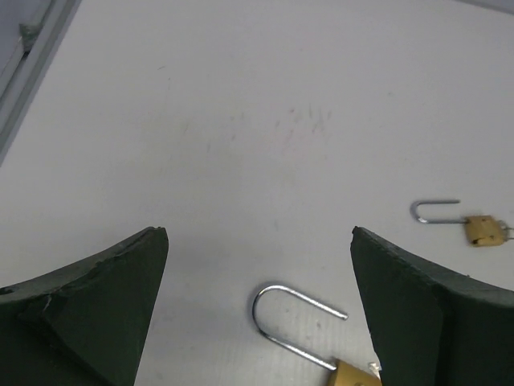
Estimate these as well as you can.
I need to move sideways to line up with the rectangular brass padlock at pixel 484,231, and the move is twenty-one centimetres right.
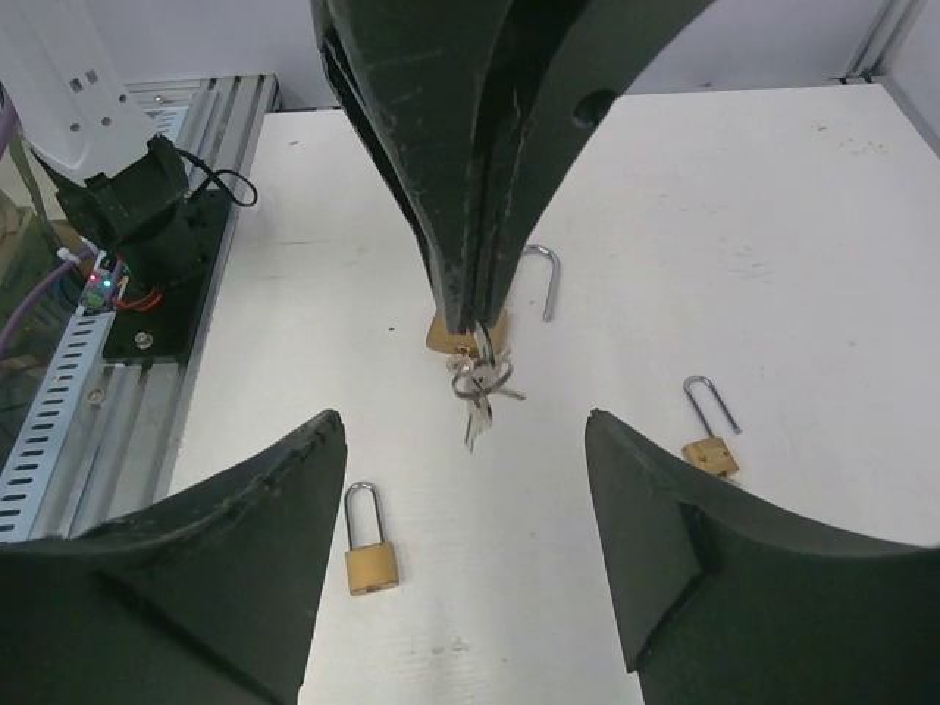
I need to move sideways to line up with the padlock at pixel 370,566, and the move is six centimetres left.
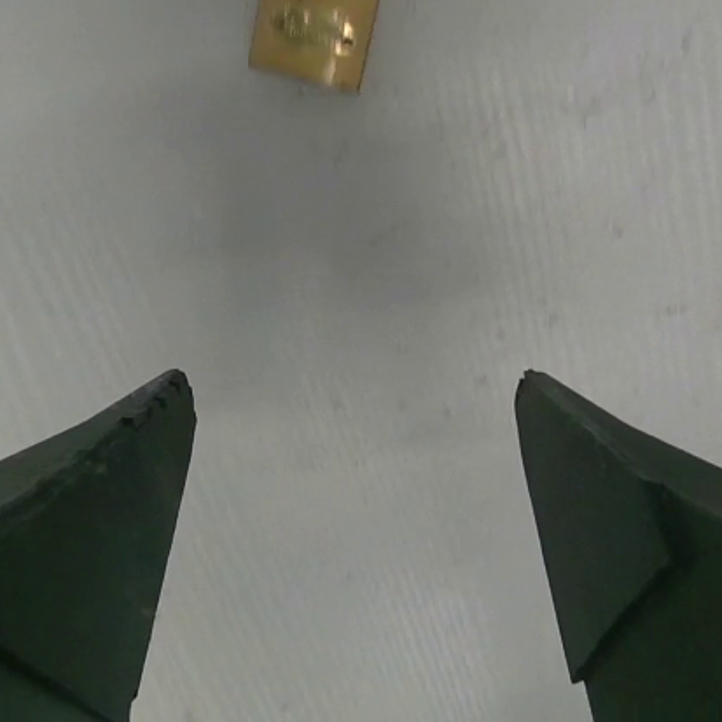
I need to move sideways to line up with the padlock at pixel 315,21, and the move is one centimetre left.
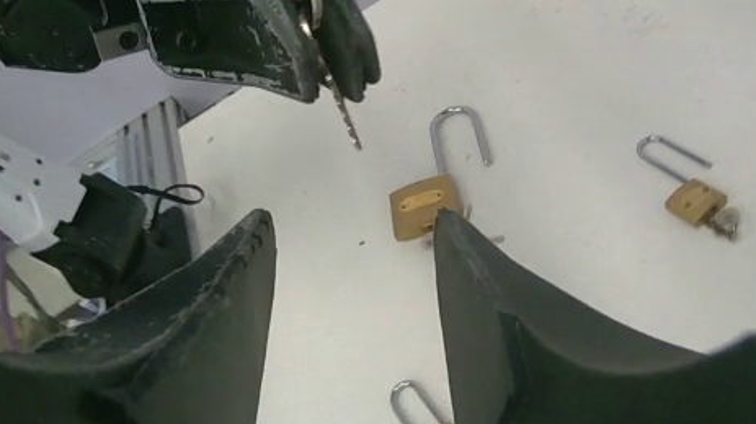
I need to move sideways to line up with the small brass padlock at pixel 698,204, and the move is twenty-three centimetres right.
